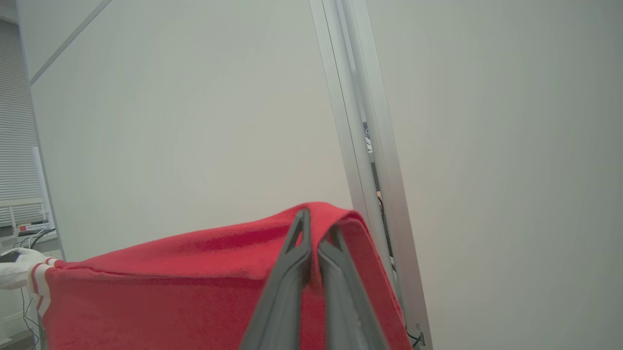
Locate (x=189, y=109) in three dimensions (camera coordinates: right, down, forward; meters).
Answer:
(-0.248, -0.172, 0.485)

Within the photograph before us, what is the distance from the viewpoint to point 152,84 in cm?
51.4

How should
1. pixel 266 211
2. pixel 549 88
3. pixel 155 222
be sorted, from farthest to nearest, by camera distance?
pixel 155 222, pixel 266 211, pixel 549 88

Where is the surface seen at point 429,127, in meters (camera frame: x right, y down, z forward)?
(0.156, -0.087, 0.315)

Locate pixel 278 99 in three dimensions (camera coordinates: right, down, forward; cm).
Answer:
(-5.5, -15.8, 40.1)

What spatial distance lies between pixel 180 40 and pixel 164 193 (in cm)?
32.2

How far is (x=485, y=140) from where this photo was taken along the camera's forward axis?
290 millimetres

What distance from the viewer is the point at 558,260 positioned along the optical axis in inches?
10.36

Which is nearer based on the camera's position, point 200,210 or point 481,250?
point 481,250

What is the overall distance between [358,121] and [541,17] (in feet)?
0.761

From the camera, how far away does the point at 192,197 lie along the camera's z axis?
0.508 metres

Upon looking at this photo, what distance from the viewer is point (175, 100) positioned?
496 mm

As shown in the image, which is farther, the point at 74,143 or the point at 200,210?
the point at 74,143

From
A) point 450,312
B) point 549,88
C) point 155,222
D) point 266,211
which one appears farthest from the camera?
point 155,222

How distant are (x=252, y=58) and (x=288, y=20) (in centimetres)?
8.7

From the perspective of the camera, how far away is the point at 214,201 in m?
0.486

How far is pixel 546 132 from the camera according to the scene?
0.857 feet

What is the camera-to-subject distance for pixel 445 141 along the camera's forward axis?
0.310 meters

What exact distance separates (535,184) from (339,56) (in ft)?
0.987

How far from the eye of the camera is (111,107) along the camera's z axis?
22.42 inches

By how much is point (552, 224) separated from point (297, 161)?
0.341 metres

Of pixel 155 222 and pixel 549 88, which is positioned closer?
pixel 549 88

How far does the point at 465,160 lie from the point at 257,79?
13.59 inches
